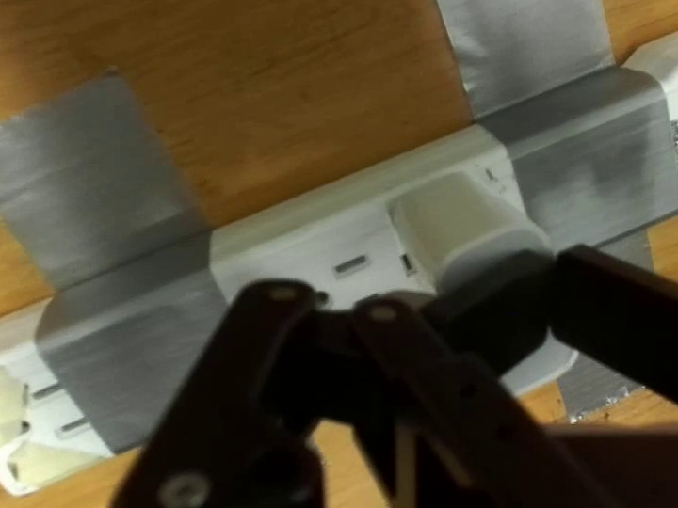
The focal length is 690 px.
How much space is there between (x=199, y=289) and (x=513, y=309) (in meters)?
0.088

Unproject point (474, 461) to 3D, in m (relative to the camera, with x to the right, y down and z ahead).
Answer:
(0.016, 0.024, 0.081)

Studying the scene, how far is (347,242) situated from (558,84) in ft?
0.271

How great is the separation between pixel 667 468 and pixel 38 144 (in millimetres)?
173

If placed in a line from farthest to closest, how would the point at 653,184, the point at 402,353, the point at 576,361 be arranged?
1. the point at 576,361
2. the point at 653,184
3. the point at 402,353

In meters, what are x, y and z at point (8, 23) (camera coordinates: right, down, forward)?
(-0.080, -0.057, 0.181)

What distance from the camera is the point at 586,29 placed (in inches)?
7.81

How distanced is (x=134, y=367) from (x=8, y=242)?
5.0cm

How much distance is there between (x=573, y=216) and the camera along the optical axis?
19.4 centimetres

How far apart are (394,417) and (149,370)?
4.20 inches

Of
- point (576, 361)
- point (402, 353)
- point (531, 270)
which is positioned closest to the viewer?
point (402, 353)

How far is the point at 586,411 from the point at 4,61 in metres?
0.227

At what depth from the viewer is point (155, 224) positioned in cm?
20.8

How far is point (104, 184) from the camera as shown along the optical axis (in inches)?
7.93

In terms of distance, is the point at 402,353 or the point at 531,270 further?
the point at 531,270

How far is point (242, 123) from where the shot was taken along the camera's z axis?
19.8cm

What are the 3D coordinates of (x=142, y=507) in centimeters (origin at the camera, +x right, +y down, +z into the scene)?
(-2.2, 2.9, 8.3)

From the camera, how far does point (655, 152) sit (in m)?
0.188

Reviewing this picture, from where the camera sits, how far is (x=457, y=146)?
0.194 metres

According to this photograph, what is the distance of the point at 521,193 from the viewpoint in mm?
189

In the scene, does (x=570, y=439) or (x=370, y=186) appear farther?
(x=370, y=186)

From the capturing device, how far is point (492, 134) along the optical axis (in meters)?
0.194
